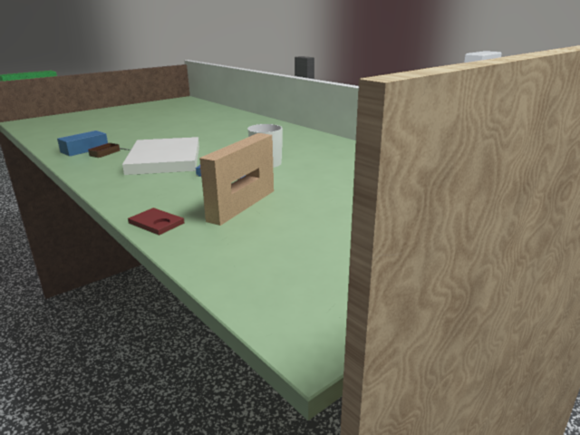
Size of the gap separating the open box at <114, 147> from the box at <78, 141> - 0.7 in
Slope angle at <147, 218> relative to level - 0°
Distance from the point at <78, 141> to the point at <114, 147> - 3.5 in
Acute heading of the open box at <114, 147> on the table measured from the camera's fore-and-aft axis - 28°
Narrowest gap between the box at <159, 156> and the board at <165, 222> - 8.8 in
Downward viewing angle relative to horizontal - 25°
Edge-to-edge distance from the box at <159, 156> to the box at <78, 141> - 3.6 in
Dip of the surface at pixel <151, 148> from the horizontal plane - 0°
